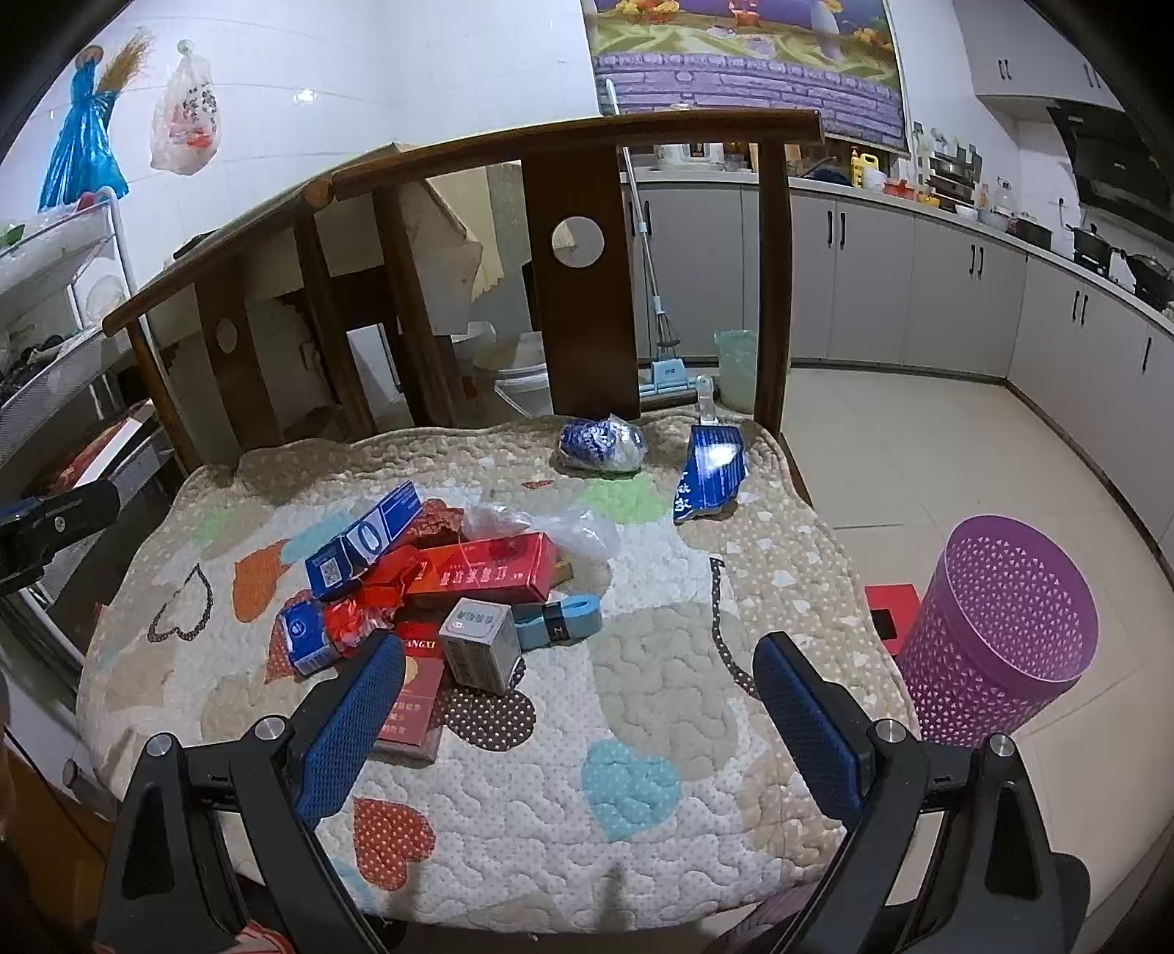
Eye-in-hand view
- Determine whether the blue pouch or the long red carton is closer to the camera.
= long red carton
- In the real world, how long is the balled-up blue-and-white bag? (in cm) Just the number.
= 8.8
- If you measured from the camera, would the balled-up blue-and-white bag or the heart-print quilt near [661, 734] be closer?
= heart-print quilt
- How broad is the balled-up blue-and-white bag? (in cm) Just the number.
= 5.5
- Which one's further back, the light blue strap or the grey box?
= light blue strap
